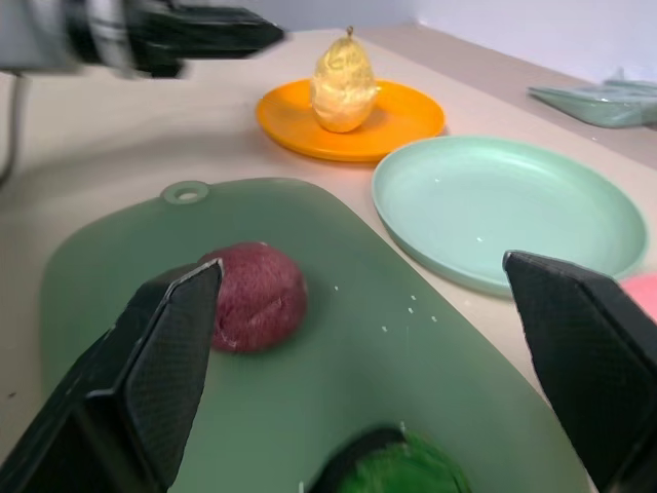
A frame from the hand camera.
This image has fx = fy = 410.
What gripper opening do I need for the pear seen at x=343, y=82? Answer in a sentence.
The real-world width of the pear seen at x=343, y=82 is close to 6.5 cm.
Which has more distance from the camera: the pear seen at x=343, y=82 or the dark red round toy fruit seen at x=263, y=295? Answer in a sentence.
Of the dark red round toy fruit seen at x=263, y=295 and the pear seen at x=343, y=82, the one with the larger depth is the pear.
